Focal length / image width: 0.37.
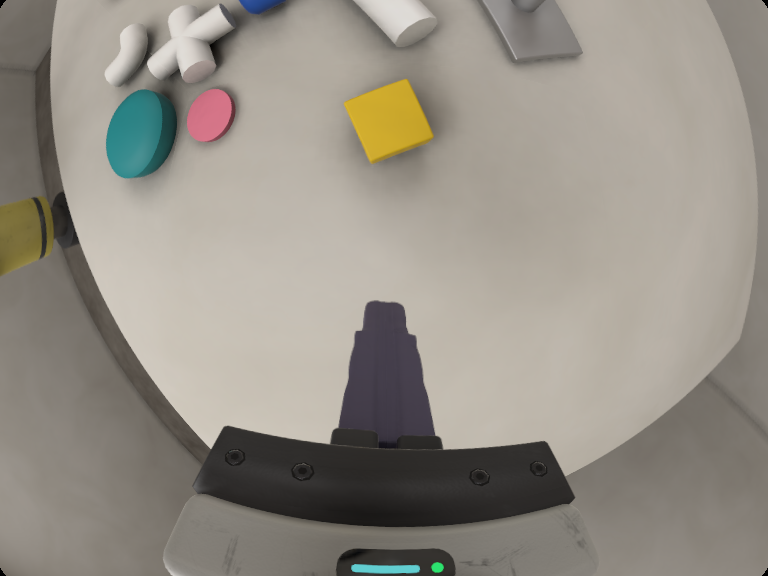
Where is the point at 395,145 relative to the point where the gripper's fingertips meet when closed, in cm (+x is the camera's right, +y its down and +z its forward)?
(0.8, -11.5, 1.6)

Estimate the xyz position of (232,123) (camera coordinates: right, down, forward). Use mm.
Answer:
(-139, -150, 206)

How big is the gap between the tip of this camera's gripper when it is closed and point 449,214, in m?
0.121

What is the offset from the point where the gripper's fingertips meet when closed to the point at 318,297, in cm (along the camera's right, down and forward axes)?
(-6.2, -0.7, 9.8)

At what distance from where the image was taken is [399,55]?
0.620 ft

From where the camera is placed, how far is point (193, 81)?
179 mm

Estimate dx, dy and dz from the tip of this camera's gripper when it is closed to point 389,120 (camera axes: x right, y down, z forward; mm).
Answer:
(4, -132, 9)

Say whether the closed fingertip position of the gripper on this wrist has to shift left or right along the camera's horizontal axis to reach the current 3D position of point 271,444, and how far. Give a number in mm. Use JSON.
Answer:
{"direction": "left", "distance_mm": 25}

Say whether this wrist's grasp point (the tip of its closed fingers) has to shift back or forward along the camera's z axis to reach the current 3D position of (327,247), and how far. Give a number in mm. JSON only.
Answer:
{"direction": "forward", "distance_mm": 81}

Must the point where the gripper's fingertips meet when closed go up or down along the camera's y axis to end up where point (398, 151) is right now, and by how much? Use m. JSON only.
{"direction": "up", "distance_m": 0.114}

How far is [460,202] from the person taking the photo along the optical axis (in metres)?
0.235

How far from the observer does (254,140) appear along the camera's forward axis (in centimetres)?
21.4

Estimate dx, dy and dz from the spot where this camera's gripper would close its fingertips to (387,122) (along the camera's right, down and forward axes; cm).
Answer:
(0.2, -13.1, 1.0)

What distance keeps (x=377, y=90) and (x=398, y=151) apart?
4.8 cm

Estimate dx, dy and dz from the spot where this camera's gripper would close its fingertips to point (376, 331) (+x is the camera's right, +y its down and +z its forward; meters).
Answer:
(-0.003, 0.004, -0.040)

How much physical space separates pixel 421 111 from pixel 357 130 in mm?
47

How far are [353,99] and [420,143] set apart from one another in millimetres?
58

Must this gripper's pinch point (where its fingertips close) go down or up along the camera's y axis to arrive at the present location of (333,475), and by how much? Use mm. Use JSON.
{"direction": "down", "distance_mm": 22}

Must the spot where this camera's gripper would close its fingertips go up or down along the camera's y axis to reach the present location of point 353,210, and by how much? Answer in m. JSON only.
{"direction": "up", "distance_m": 0.082}

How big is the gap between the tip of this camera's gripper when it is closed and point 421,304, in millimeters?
107
